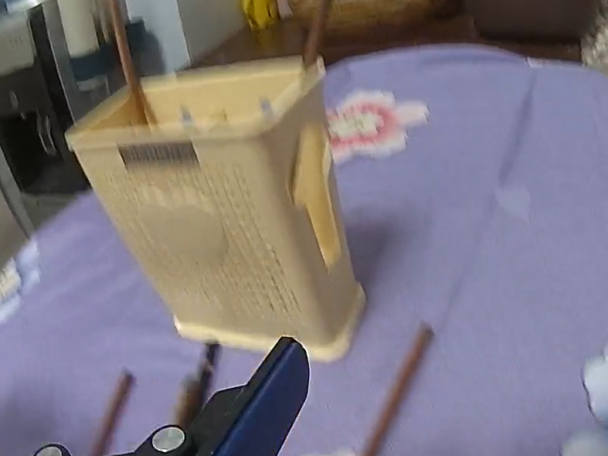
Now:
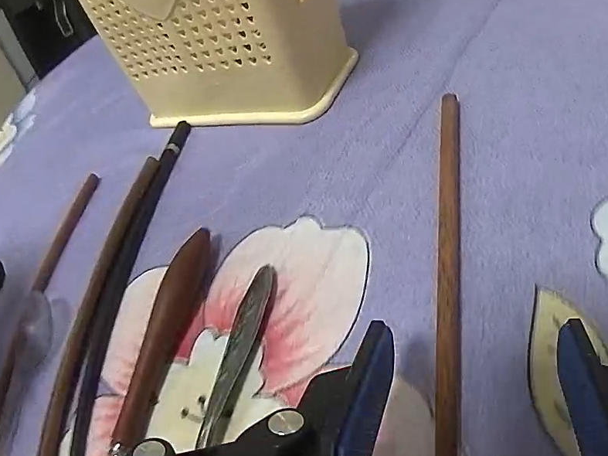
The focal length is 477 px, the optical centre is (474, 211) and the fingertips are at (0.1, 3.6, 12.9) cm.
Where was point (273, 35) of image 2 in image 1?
[303, 293]
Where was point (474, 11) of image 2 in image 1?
[460, 249]
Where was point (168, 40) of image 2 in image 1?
[208, 284]
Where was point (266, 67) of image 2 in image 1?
[296, 315]
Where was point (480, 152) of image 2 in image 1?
[476, 398]
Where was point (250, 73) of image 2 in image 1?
[281, 316]
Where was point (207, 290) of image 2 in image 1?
out of view
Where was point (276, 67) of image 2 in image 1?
[304, 315]
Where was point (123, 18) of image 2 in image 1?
[163, 257]
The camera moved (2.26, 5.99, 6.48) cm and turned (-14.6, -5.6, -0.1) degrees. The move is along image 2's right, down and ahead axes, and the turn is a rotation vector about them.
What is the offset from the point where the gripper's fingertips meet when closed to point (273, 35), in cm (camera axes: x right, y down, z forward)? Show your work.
Same point in image 1: (303, 293)
Lens distortion: too large to triangulate
Depth by eye: about 18.3 cm
Right of the camera: about -8.7 cm
Down from the camera: about -7.6 cm
From the fingertips = (right, down, depth) - fingertips = (-8.7, -7.6, 18.3) - (0.1, 3.6, 12.9) = (-8.8, -11.2, 5.4) cm
Would closing now pinch that exact spot? no
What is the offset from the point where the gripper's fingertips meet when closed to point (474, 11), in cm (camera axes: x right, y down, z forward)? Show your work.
Same point in image 1: (460, 249)
Lens distortion: too large to triangulate
Depth by eye: about 26.7 cm
Right of the camera: about 0.0 cm
Down from the camera: about -12.0 cm
From the fingertips = (right, down, depth) - fingertips = (0.0, -12.0, 26.7) - (0.1, 3.6, 12.9) = (-0.1, -15.6, 13.8) cm
Would closing now pinch that exact spot? no
